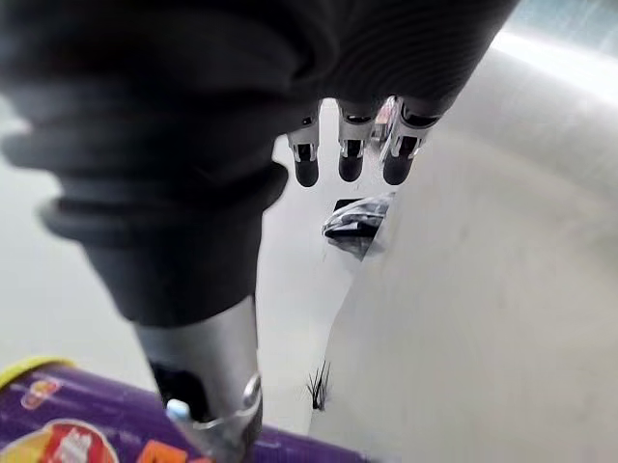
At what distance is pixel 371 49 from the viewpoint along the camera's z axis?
0.065 metres

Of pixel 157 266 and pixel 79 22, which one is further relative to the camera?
pixel 157 266

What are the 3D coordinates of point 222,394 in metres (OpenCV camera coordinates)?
(-0.021, 0.041, 0.078)

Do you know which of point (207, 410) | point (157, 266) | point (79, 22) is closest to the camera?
point (79, 22)

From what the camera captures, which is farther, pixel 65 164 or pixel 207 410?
pixel 207 410

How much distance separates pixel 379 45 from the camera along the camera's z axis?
0.209 feet

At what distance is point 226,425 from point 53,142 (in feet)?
0.264

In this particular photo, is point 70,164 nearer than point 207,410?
Yes

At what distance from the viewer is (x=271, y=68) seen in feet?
0.161

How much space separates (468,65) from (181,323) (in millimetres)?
95

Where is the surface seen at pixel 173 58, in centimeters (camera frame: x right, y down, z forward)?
(-1.8, -2.6, 4.1)

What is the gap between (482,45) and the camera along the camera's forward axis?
67mm

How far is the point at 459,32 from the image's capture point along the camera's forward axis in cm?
6.1

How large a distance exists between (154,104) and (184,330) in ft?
0.156

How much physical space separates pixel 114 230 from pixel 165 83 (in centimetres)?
2.8

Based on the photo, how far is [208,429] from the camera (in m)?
0.083

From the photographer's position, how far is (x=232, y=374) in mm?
77

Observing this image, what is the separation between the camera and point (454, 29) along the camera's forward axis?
0.198 feet

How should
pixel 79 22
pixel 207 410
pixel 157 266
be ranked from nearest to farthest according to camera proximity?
pixel 79 22
pixel 157 266
pixel 207 410

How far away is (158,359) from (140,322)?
0.012 meters

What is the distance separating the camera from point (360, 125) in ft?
0.524

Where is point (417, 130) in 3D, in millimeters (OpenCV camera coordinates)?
(56, -53, 140)
